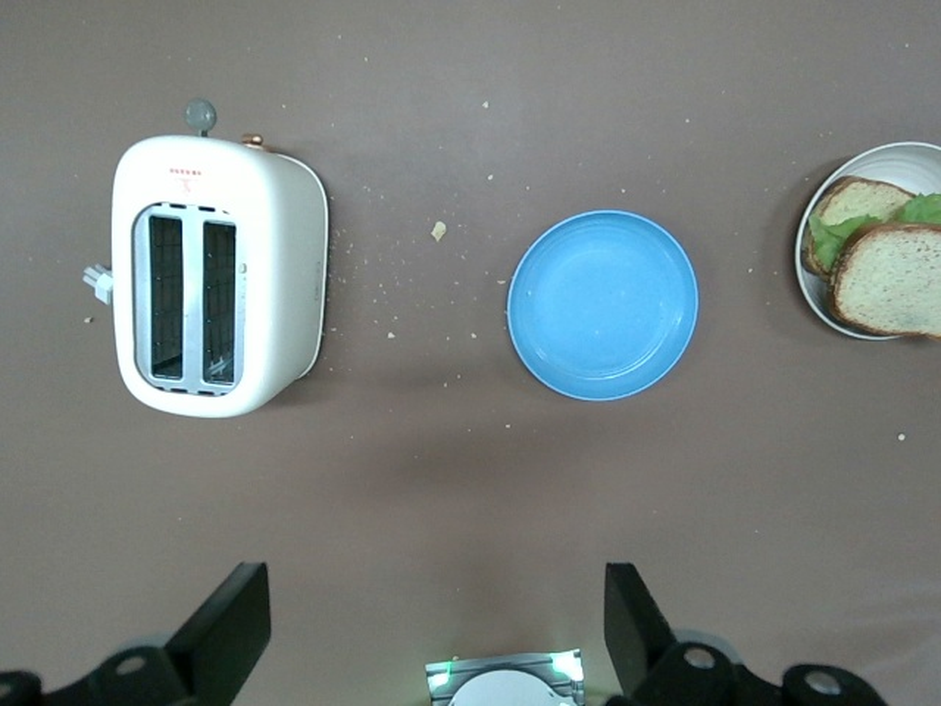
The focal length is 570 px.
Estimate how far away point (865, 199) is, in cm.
56.2
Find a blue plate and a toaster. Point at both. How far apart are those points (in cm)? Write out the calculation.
Blue plate: pixel (603, 305), depth ≈ 60.8 cm
Toaster: pixel (213, 283), depth ≈ 46.3 cm
Difference across the image ≈ 35.0 cm
Depth difference = 60.8 - 46.3 = 14.5 cm
Total distance = √(difference across the image² + depth difference²) = √(35.0² + 14.5²) = 37.9 cm
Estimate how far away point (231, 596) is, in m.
0.130
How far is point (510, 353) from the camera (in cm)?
62.3
